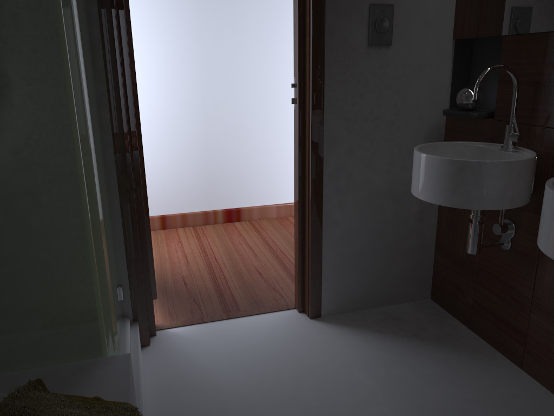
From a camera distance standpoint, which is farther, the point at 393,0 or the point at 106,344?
the point at 393,0

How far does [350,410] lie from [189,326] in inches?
35.1

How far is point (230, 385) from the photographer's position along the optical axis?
184 centimetres

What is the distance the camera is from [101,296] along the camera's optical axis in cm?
123

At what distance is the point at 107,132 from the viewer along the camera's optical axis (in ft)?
5.99

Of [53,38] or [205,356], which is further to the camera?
[205,356]

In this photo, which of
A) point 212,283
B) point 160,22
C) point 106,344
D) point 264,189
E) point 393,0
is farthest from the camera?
point 264,189

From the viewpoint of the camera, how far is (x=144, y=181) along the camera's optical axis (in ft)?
6.84

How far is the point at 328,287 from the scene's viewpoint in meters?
2.30

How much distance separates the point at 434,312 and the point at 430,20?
1.36m

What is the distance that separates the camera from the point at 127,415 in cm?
101

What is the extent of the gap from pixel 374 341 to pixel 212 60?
2240mm

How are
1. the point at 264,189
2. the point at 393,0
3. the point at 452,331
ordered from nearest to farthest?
1. the point at 393,0
2. the point at 452,331
3. the point at 264,189

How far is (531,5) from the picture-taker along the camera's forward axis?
169cm

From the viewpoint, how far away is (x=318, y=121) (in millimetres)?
2052

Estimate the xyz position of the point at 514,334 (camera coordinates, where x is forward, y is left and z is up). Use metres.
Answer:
(1.93, -0.96, -0.51)

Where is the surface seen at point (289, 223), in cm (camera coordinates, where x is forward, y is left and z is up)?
(369, -9, -12)

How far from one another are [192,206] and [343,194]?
1.73 m

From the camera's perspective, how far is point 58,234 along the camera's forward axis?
1.15m

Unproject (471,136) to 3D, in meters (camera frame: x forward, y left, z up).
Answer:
(2.07, -0.84, 0.31)

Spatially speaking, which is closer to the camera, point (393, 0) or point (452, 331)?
point (393, 0)

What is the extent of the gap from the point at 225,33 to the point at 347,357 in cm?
238

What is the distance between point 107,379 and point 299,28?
1.52 metres
